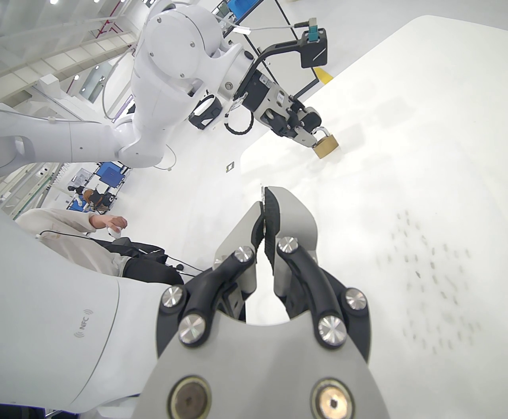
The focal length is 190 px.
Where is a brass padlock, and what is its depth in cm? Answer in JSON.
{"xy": [327, 144], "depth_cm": 36.0}
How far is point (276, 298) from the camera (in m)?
0.286
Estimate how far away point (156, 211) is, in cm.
292.4
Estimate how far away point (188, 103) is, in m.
0.296
